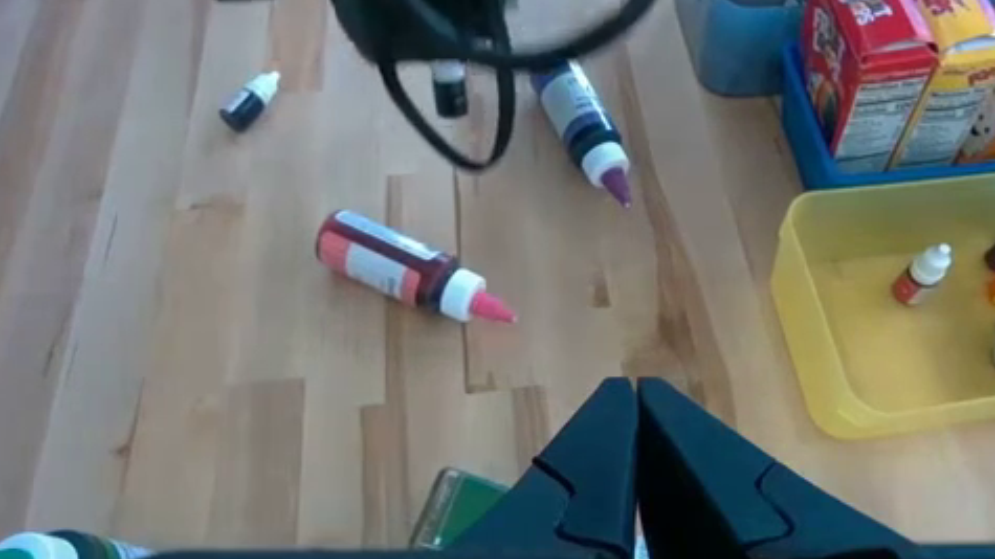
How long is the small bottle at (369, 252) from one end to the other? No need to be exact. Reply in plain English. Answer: From one end to the other, the small bottle at (369, 252) is roughly 0.12 m.
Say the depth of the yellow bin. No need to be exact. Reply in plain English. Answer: In this image, the depth of the yellow bin is roughly 0.39 m.
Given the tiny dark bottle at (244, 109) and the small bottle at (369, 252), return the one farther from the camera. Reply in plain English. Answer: Depth comparison of the tiny dark bottle at (244, 109) and the small bottle at (369, 252): the farther is the tiny dark bottle.
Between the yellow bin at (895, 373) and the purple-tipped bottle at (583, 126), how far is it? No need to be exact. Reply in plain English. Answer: A string stretched from the purple-tipped bottle at (583, 126) to the yellow bin at (895, 373) would measure 0.24 m.
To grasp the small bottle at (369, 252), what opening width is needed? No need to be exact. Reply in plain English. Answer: For the small bottle at (369, 252), the width is 0.03 m.
